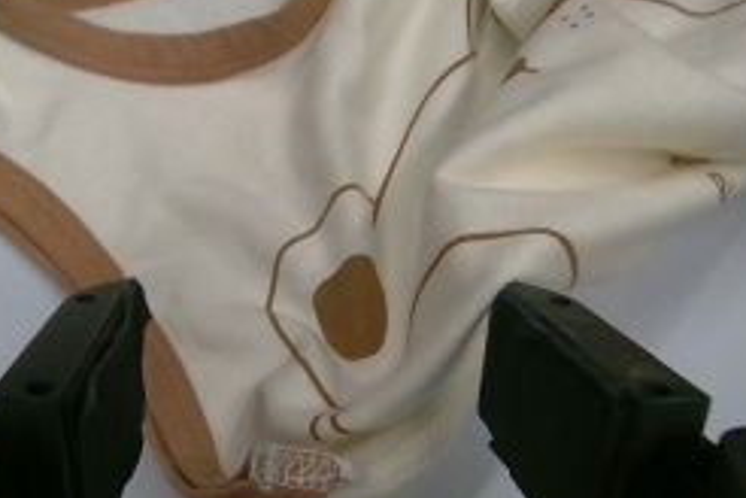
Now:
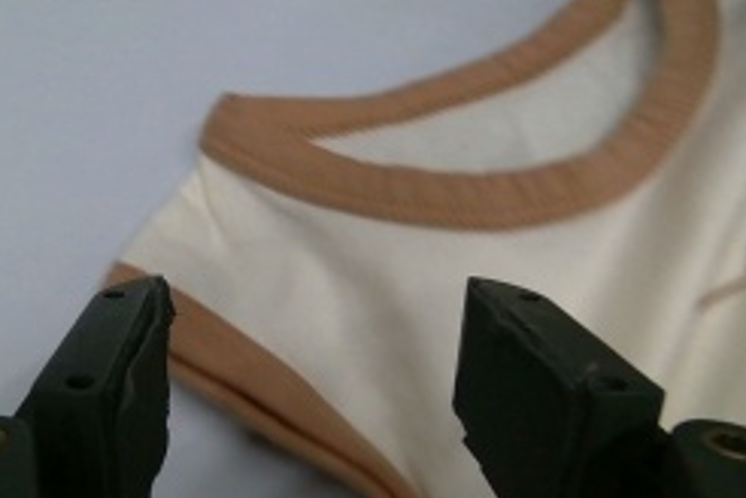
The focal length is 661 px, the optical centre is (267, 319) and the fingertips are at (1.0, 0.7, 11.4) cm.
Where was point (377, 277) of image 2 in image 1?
[130, 125]
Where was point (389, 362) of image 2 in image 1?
[136, 187]
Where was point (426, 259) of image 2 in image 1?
[164, 109]
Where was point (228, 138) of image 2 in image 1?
[9, 13]
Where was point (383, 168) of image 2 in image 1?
[128, 35]
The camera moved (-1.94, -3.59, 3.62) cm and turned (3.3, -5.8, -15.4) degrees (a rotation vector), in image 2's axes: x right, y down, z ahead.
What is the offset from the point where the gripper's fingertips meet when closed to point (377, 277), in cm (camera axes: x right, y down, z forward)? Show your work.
Same point in image 1: (130, 125)
Lens distortion: small
Without the rotation = (130, 125) rotated by (-3.3, 5.8, 15.4) degrees = (249, 148)
Shift in y = 148 − 277 = -129 px
Pixels from centre = 148 − 319 = -171 px
Depth = (focal length × move down − pixels from centre × move ahead) / shift = (661 × (-3.59) − (-171) × 3.62) / (-129) = (-2372.99 − (-619.02)) / (-129) = -1753.97 / (-129) = 13.6 cm
Right of the camera = (x − centre x) × depth / focal length = (377 − 267) × 13.6 / 661 = 2.3 cm
Down from the camera = (y − centre y) × depth / focal length = (277 − 319) × 13.6 / 661 = -0.9 cm
Offset = (right, down, depth) − fingertips = (2.3, -0.9, 13.6) − (1.0, 0.7, 11.4) = (1.3, -1.6, 2.2) cm
If I closed now, would that point be between the fingertips? no
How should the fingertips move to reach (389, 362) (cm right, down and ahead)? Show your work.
Same point in image 1: (136, 187)
Lens distortion: small
Without the rotation = (136, 187) rotated by (-3.3, 5.8, 15.4) degrees = (238, 207)
Shift in y = 207 − 362 = -155 px
Pixels from centre = 207 − 319 = -112 px
Depth = (focal length × move down − pixels from centre × move ahead) / shift = (661 × (-3.59) − (-112) × 3.62) / (-155) = (-2372.99 − (-405.44)) / (-155) = -1967.55 / (-155) = 12.7 cm
Right of the camera = (x − centre x) × depth / focal length = (389 − 267) × 12.7 / 661 = 2.3 cm
Down from the camera = (y − centre y) × depth / focal length = (362 − 319) × 12.7 / 661 = 0.8 cm
Offset = (right, down, depth) − fingertips = (2.3, 0.8, 12.7) − (1.0, 0.7, 11.4) = (1.3, 0.1, 1.3) cm
If I closed now, would that point be between the fingertips? maybe
